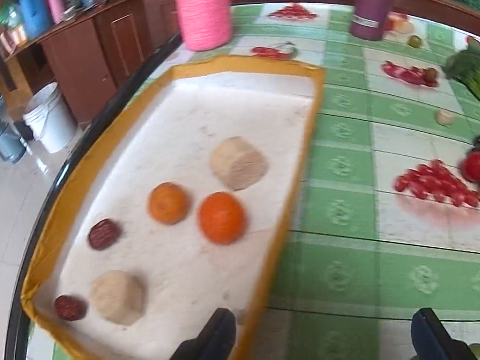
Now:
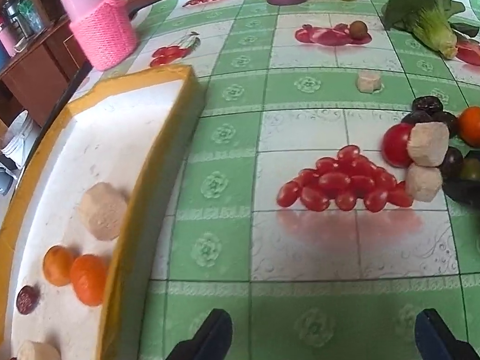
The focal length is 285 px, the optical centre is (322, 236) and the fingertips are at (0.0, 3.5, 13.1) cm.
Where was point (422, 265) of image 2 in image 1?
out of view
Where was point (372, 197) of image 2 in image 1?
[454, 196]
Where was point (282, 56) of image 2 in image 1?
[376, 82]
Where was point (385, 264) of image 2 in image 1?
[466, 242]
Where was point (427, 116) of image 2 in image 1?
out of view
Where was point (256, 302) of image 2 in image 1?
[383, 256]
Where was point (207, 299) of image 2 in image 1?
[341, 250]
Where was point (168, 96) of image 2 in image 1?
[289, 88]
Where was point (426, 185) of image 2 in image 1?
out of view
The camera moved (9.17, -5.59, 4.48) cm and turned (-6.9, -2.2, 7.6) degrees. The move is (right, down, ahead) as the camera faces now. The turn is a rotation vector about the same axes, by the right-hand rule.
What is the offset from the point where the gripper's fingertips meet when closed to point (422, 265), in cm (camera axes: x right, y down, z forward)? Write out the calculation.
Same point in image 1: out of view, so can't triangulate
Depth by eye: about 17.3 cm
Right of the camera: about 6.4 cm
Down from the camera: about 1.9 cm
Offset = (right, down, depth) - fingertips = (6.4, 1.9, 17.3) - (0.0, 3.5, 13.1) = (6.4, -1.6, 4.2) cm
If I closed now, would that point be between the fingertips? no
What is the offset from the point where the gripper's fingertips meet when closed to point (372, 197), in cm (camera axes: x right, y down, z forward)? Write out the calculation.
Same point in image 1: (454, 196)
Lens distortion: too large to triangulate
Depth by eye: about 18.8 cm
Right of the camera = (x - centre x) * depth / focal length = (372 - 322) * 18.8 / 285 = 3.3 cm
Down from the camera = (y - centre y) * depth / focal length = (197 - 236) * 18.8 / 285 = -2.6 cm
Offset = (right, down, depth) - fingertips = (3.3, -2.6, 18.8) - (0.0, 3.5, 13.1) = (3.3, -6.1, 5.7) cm
If I closed now, would that point be between the fingertips? no
